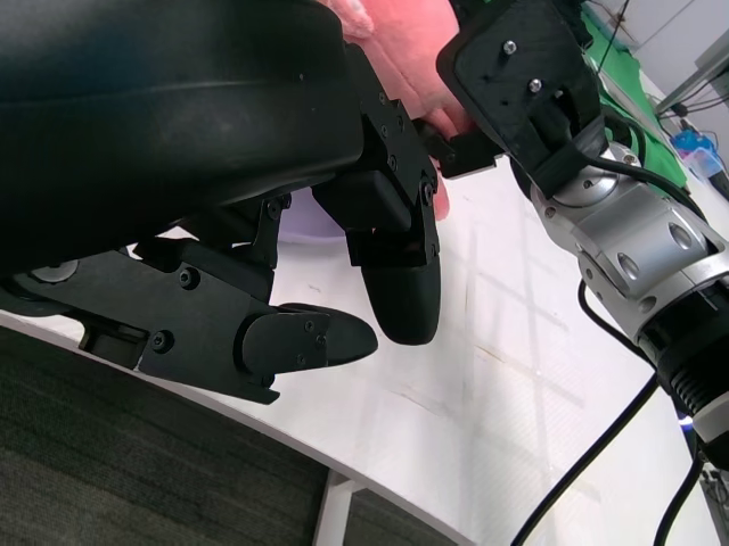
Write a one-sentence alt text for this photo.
A black robotic gripper hangs over a white table, with a pink soft object and a silver-and-black robot arm nearby.
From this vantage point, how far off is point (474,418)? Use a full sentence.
Point (474,418) is at a depth of 370 mm.
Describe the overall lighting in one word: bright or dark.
Bright
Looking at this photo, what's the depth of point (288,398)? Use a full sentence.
The z-distance from the camera to point (288,398) is 288 mm.
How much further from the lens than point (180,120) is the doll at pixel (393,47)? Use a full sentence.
The front-to-back separation from point (180,120) back to the doll at pixel (393,47) is 232 mm.
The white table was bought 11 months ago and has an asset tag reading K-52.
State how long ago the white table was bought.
11 months ago
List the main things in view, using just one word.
Robotics
